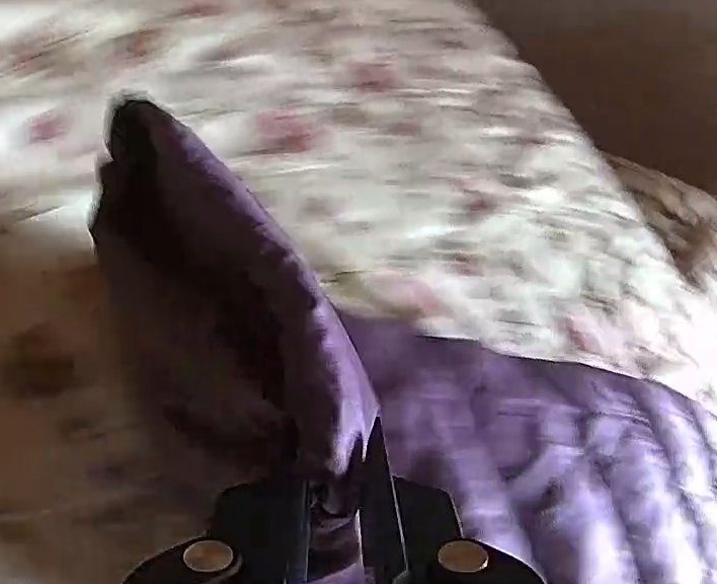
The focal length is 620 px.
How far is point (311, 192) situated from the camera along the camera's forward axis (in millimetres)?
319

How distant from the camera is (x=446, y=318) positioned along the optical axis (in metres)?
0.308

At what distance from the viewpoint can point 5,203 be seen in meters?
0.223

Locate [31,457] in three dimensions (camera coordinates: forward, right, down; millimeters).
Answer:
(178, -106, 54)

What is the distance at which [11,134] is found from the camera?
242mm

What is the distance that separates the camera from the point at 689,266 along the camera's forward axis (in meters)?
0.672

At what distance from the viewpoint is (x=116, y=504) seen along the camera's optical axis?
7.25 inches

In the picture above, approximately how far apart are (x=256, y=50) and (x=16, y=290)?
0.747 feet

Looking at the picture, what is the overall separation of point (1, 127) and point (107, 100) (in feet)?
0.184

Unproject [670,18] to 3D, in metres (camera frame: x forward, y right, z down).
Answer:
(1.229, 0.739, -0.634)

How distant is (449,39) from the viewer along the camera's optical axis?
20.46 inches

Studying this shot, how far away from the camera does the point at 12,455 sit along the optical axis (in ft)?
0.576

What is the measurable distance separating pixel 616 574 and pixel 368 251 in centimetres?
19.8

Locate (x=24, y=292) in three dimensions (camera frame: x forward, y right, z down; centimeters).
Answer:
(20.7, -12.3, 0.0)

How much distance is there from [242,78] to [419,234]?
0.448 ft

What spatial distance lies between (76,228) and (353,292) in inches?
5.13

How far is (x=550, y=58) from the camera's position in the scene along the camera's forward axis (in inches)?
57.43

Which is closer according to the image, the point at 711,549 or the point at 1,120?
the point at 1,120

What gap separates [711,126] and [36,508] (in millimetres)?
1480
